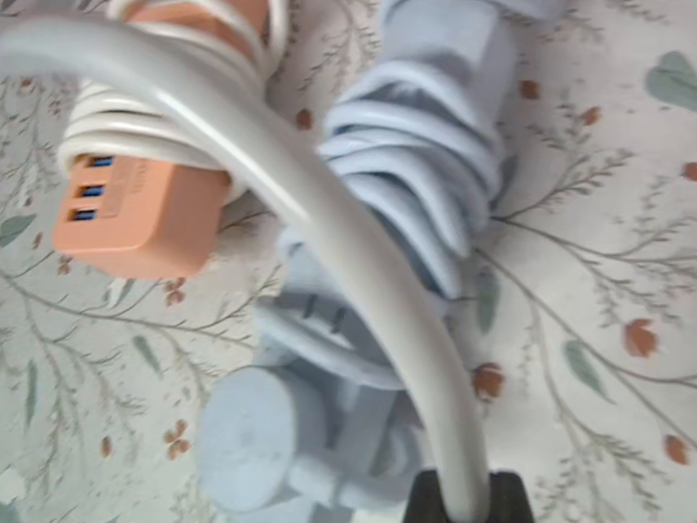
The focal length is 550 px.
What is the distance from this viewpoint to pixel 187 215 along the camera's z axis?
9.28 inches

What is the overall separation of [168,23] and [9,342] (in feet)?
0.647

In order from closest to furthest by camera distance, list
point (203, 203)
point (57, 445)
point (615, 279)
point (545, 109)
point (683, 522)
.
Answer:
point (683, 522) → point (615, 279) → point (545, 109) → point (203, 203) → point (57, 445)

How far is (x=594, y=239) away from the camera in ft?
0.583

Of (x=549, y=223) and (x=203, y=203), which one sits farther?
(x=203, y=203)

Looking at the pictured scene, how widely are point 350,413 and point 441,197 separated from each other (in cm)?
6.5

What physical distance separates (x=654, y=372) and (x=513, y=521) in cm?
10.6

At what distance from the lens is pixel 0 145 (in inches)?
16.21

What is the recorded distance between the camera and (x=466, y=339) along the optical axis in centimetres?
19.8

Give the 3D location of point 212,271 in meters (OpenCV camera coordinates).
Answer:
(-0.059, 0.002, 0.277)

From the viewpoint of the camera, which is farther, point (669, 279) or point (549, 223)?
point (549, 223)

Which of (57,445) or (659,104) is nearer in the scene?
(659,104)

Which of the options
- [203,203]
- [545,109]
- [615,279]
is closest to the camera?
[615,279]

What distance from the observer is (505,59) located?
0.592 ft

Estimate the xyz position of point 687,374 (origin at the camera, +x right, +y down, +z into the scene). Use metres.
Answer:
(0.104, 0.033, 0.154)

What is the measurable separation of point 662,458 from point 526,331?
0.055 metres

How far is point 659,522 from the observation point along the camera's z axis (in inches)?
5.99

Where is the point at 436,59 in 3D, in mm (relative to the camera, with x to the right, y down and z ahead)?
(30, -64, 176)

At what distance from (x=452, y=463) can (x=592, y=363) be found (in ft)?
0.368

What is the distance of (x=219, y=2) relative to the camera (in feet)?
0.809

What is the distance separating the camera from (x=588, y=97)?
0.619 feet

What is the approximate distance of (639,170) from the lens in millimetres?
173

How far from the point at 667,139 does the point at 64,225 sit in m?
0.231
